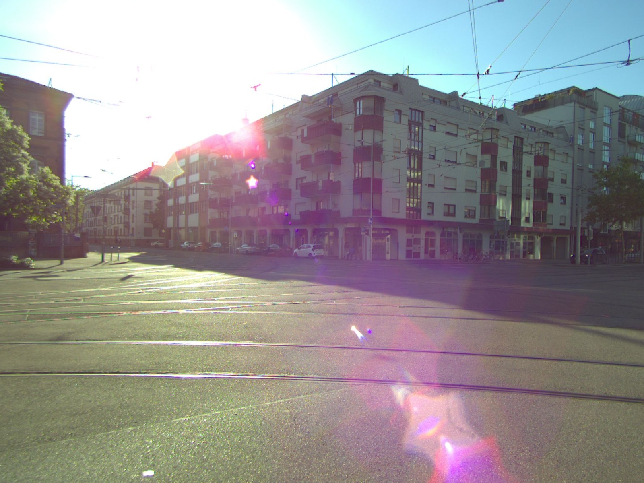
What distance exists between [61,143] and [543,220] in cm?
5485

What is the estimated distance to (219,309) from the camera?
28.0ft

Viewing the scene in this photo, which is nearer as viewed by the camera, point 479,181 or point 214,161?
point 479,181

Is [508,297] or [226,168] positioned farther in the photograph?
[226,168]

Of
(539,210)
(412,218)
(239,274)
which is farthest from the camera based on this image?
(539,210)

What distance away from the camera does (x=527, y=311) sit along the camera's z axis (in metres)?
9.12

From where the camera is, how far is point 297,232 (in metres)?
50.7

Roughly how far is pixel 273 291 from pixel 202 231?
5770 centimetres

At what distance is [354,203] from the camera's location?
120 feet

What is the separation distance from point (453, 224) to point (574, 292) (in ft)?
101

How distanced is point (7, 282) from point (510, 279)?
717 inches

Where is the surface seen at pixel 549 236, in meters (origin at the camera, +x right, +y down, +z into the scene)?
(30.58, -0.60, 54.61)

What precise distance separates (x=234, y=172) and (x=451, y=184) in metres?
27.2

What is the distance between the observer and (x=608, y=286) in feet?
48.9

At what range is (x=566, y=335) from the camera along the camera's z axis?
686 cm

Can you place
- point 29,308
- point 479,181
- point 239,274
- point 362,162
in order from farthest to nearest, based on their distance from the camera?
point 479,181, point 362,162, point 239,274, point 29,308

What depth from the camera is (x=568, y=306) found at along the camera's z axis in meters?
10.0

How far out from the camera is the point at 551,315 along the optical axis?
8.77 meters

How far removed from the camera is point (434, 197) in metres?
41.8

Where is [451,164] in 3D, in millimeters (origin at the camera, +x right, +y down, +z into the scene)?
(13934, -7967, 43216)

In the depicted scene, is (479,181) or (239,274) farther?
(479,181)

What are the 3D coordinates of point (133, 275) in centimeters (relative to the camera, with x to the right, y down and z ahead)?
(-698, 122, 1435)

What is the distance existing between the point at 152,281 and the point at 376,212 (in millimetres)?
26011
